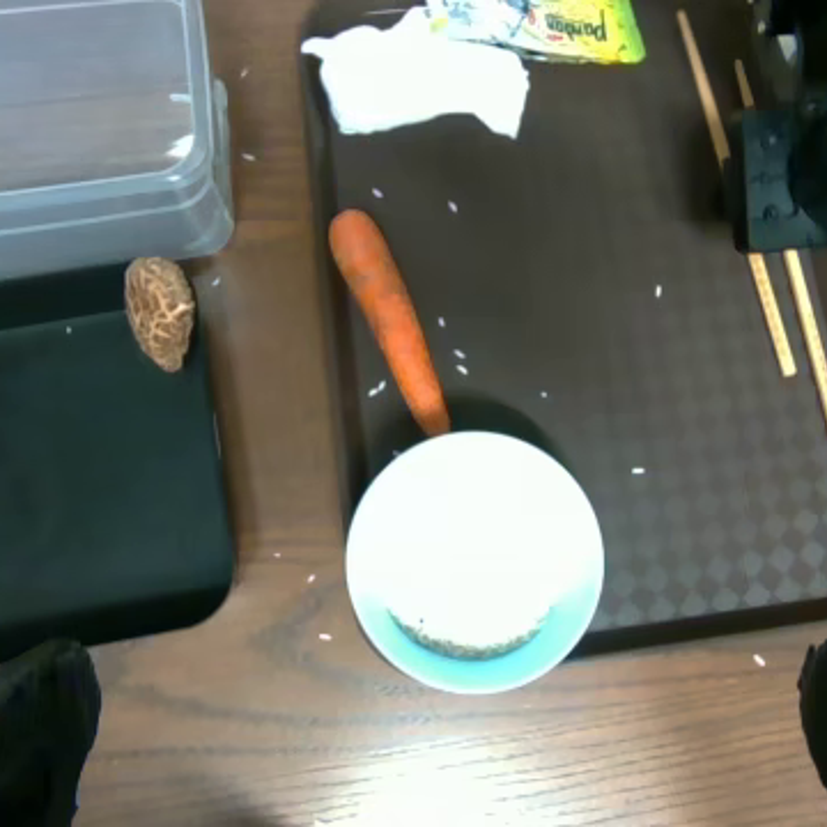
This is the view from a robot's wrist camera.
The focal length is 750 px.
Prompt: To nudge the carrot with the gripper, which way should the gripper head, right or left, from the camera's view? Format: JSON
Response: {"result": "left"}

Prompt: If the carrot is the target, is a leftward correction in the camera view the wrong move? Format: JSON
Response: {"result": "no"}

